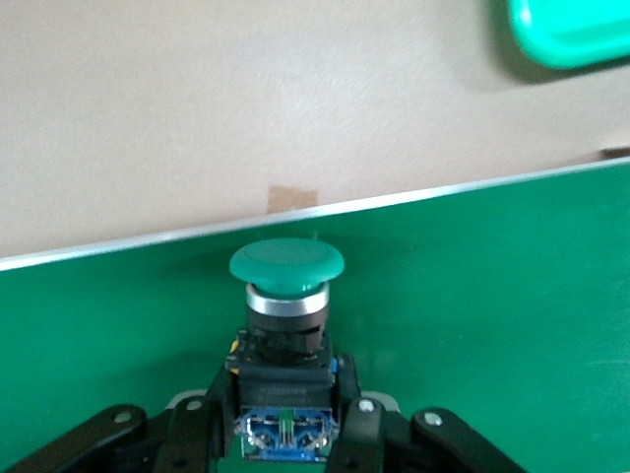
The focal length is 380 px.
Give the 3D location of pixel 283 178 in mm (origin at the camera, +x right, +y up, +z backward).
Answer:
(-20, 34, -222)

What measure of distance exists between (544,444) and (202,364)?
163 mm

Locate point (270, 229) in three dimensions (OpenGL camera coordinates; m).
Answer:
(-0.019, 0.004, -0.155)

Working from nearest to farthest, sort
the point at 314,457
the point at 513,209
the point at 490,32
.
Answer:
the point at 314,457
the point at 513,209
the point at 490,32

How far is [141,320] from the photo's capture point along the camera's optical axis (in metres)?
0.158

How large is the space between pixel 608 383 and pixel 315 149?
18.6 cm

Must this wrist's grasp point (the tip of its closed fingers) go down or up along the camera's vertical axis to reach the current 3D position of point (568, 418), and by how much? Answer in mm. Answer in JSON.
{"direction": "down", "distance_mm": 24}

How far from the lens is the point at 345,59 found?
21.2cm

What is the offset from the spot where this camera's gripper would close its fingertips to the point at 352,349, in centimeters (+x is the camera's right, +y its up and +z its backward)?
(2.6, 1.2, -0.1)

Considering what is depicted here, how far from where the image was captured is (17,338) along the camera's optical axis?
6.18 inches

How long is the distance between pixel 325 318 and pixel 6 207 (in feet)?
0.679

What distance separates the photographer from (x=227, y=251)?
155mm

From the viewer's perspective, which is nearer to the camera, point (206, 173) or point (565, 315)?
point (565, 315)

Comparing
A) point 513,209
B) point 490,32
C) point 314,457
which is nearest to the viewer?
point 314,457

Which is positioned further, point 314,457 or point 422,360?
point 422,360

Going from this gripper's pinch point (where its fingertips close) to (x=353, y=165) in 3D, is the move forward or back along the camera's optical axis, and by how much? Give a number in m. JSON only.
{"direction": "forward", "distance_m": 0.059}

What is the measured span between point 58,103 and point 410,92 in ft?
0.647

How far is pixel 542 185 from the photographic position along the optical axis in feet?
0.514

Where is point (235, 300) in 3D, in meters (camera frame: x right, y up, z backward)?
(-0.034, -0.026, -0.159)

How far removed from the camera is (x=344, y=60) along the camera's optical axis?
0.212 meters

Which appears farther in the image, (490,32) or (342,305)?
(490,32)

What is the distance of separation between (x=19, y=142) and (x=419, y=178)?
0.229 meters

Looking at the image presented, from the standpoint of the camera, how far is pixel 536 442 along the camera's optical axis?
0.582 ft

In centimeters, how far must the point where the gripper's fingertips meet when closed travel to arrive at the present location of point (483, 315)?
8.7

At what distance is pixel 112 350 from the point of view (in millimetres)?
160

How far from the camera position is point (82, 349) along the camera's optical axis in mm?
159

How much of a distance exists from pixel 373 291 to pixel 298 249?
0.042 metres
